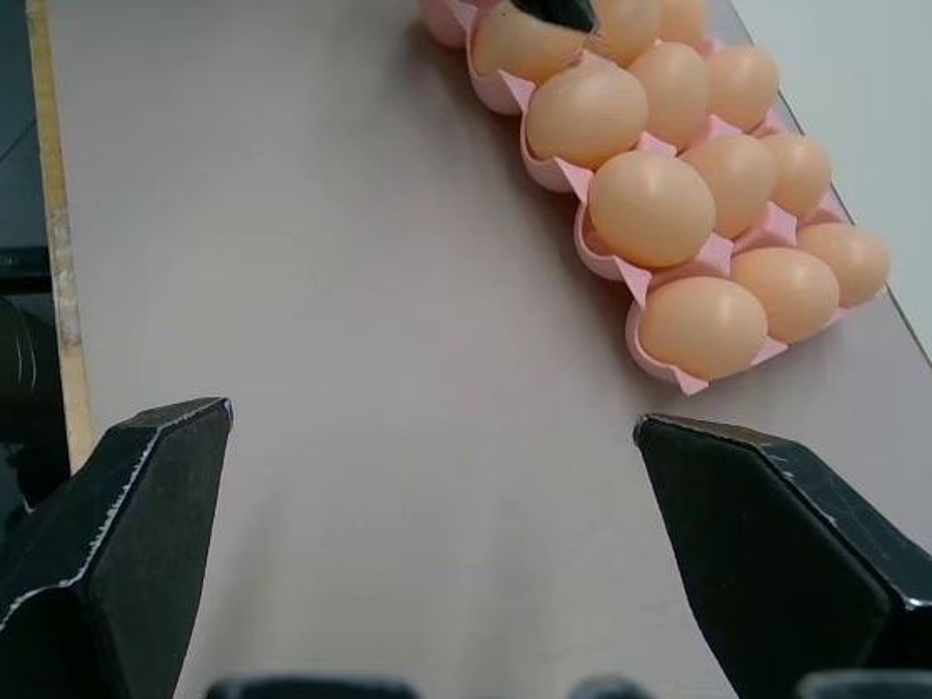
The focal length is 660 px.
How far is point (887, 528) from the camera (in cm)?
6.4
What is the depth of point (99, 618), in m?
0.058
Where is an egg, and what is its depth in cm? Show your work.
Position in the image: (704, 324)
Endpoints: (646, 306), (763, 345)
Apparent size = √((763 − 646)² + (345 − 306)²) = 123 px
True size ≈ 4.2 cm
Depth = focal length × true size ÷ apparent size = 660 × 4.2 ÷ 123 = 22.5 cm
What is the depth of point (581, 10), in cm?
20.4
